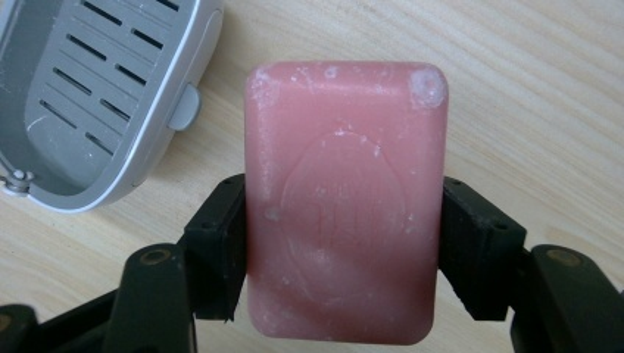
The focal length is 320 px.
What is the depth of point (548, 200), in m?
0.176
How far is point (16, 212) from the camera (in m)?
0.187
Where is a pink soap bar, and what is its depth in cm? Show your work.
Position in the image: (345, 119)
Edges: (247, 202), (440, 202)
Apparent span = 440 - 247 = 193 px
True span ~ 4.9 cm
Distance from the camera = focal length * true span / apparent span = 320 * 4.9 / 193 = 8.1 cm
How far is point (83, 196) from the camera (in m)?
0.126
